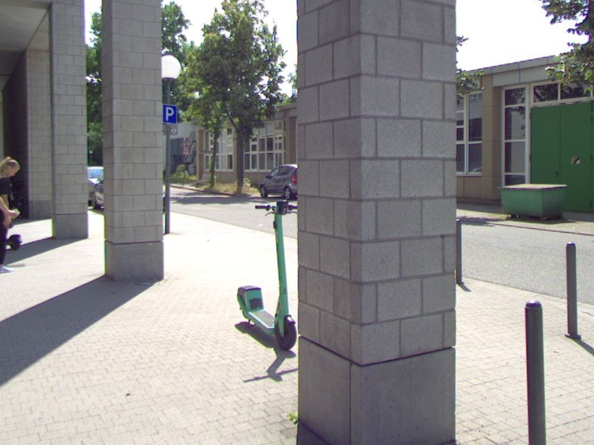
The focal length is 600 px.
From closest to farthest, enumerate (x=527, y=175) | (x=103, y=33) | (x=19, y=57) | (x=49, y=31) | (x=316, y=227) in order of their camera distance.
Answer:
(x=316, y=227), (x=103, y=33), (x=49, y=31), (x=19, y=57), (x=527, y=175)

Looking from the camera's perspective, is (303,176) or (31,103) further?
(31,103)

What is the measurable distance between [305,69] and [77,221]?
10.4 m

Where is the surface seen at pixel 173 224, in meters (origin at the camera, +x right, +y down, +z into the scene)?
(-3.23, 0.03, 15.82)

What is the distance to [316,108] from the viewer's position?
3.30 m

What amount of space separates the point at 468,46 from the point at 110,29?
19.0 ft

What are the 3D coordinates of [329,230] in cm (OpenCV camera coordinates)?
(18, 4, 324)

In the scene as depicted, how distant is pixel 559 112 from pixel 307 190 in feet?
61.4

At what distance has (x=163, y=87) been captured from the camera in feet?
25.9

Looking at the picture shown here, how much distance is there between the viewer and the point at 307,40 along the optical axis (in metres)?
3.33

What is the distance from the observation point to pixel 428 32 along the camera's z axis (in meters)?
3.11

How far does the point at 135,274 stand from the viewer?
787cm

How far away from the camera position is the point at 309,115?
3.39 meters

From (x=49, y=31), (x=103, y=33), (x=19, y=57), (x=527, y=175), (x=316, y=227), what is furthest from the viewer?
(x=527, y=175)

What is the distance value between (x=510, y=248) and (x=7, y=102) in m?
19.9

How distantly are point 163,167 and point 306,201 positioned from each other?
487 centimetres

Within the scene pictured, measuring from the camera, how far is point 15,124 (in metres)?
20.2

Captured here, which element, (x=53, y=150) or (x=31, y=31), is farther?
(x=31, y=31)

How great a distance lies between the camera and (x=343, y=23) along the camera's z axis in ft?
9.93

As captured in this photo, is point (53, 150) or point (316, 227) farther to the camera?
point (53, 150)

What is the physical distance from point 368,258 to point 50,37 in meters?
7.86

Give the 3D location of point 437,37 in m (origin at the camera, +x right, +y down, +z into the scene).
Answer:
(0.74, -0.94, 3.11)

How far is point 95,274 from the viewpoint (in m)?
8.19
